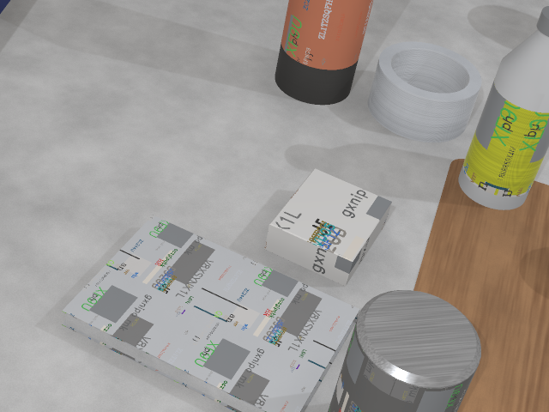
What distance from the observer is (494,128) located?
784 millimetres

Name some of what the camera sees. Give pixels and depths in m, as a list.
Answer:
- book (213, 320): 0.658 m

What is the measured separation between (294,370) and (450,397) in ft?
0.433

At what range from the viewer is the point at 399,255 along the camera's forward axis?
762 mm

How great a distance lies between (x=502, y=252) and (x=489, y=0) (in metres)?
0.453

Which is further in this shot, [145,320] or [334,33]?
[334,33]

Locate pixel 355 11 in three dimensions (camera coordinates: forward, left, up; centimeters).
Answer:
(84.6, -7.2, 17.3)

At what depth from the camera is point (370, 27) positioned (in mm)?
1035

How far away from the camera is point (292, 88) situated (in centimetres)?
90.2

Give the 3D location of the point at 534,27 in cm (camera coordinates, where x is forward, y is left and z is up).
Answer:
(109.6, -30.1, 20.7)

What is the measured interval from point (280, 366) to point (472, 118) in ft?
1.311

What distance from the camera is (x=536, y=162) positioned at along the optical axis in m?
0.799

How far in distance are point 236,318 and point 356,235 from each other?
12.5 cm

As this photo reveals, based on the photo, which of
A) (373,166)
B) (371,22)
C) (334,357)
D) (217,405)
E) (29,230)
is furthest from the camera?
(371,22)

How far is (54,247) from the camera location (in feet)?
2.321

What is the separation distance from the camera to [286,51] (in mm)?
889

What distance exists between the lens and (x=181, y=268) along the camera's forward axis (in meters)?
0.691

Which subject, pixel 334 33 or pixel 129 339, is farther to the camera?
pixel 334 33
